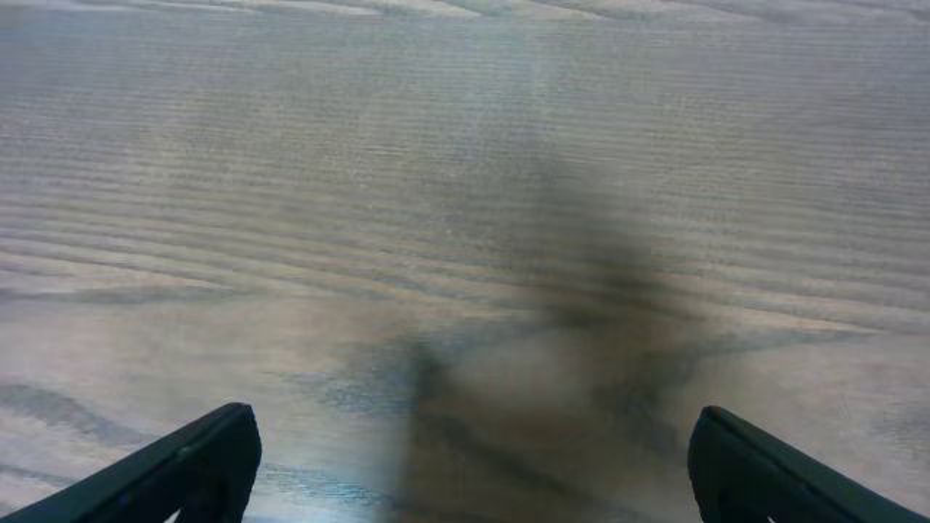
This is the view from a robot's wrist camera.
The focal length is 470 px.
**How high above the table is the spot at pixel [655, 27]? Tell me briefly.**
The spot at pixel [655, 27] is 0.0 centimetres above the table.

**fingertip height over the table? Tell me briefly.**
The fingertips are 8.5 centimetres off the table.

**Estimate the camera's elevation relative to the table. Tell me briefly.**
The camera is 18.5 centimetres above the table.

